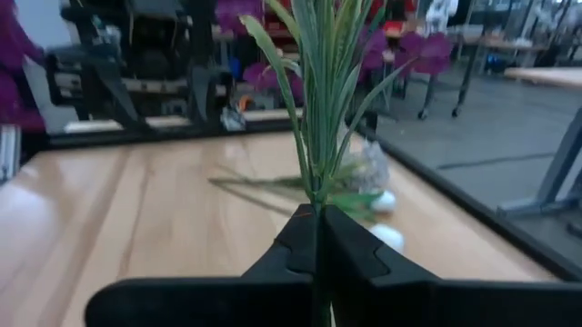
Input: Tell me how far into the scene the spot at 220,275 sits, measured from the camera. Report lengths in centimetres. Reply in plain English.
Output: The spot at 220,275 is at a depth of 33.9 cm.
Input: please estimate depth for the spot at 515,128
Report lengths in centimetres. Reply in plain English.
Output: In camera coordinates, the spot at 515,128 has a depth of 348.8 cm.
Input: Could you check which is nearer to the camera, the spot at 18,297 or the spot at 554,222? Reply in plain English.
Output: The spot at 18,297 and the spot at 554,222 differ in depth, and the closer of them is the spot at 18,297.
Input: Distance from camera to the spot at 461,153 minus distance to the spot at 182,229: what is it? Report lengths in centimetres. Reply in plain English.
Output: The spot at 461,153 is more remote from the camera than the spot at 182,229 by 237.4 cm.
